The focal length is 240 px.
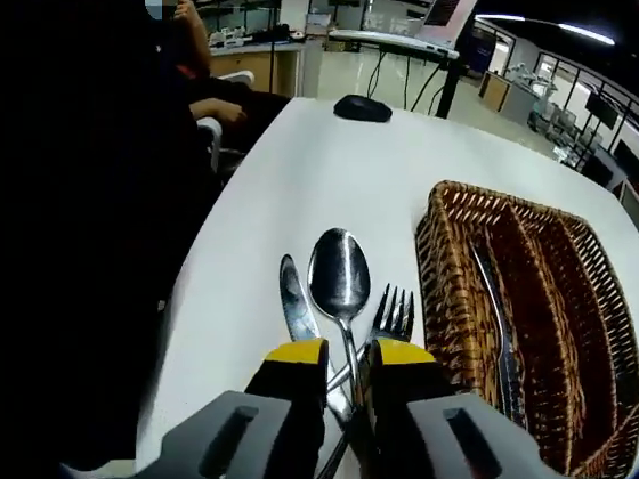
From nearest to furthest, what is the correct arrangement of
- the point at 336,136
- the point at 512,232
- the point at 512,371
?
the point at 512,371 → the point at 512,232 → the point at 336,136

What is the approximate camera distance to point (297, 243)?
20.2 centimetres

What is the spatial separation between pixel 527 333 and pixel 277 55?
1979 mm

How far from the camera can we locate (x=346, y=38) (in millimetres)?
342

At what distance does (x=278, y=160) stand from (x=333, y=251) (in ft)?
0.516

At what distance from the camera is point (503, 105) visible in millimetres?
3170

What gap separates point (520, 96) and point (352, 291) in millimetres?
5558

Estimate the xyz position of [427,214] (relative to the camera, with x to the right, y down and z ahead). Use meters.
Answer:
(0.087, -0.020, 0.181)

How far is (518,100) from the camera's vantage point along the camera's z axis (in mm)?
2964

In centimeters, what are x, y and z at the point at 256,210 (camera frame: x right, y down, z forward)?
(-6.1, -2.8, 22.6)

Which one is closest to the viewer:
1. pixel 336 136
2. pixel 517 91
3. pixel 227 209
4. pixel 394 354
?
pixel 394 354

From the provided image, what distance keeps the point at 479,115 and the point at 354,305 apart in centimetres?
445.4

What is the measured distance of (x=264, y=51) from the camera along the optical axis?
137.0cm

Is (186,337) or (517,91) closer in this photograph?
(186,337)

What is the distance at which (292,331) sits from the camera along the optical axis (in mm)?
154

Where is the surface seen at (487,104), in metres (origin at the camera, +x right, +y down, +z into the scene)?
(3.536, -2.931, 3.639)

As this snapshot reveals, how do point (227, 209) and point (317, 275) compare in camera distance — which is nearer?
point (317, 275)

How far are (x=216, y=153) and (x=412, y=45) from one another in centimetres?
54.8

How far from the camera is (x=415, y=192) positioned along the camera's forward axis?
0.252 meters

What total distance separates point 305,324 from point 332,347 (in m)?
0.024

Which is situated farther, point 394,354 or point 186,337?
point 186,337

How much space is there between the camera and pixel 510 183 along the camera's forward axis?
0.287 meters

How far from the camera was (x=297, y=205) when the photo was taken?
0.230 m
